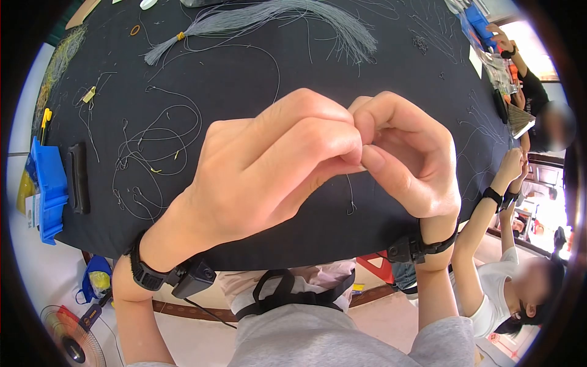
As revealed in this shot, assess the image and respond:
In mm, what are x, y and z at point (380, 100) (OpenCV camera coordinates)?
(49, -48, 90)

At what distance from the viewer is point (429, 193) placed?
3.64 inches

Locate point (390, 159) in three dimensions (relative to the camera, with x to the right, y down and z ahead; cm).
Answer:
(5.3, -1.4, 9.2)

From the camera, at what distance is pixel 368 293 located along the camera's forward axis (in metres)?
1.134

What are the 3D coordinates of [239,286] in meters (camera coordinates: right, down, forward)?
(-0.126, 0.242, 0.381)

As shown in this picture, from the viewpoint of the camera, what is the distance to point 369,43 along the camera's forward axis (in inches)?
7.21

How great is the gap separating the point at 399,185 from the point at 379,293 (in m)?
1.432

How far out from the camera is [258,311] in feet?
1.089

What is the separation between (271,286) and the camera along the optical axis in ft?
1.217

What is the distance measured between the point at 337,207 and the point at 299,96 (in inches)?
6.41

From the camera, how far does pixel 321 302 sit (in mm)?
345

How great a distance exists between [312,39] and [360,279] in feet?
4.401

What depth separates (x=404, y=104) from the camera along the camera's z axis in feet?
0.279

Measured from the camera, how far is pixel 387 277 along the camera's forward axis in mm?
652

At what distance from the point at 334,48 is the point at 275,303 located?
0.444m

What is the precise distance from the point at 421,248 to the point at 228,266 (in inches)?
9.31

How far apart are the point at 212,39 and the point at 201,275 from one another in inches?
10.50

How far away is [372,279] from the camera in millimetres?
1167
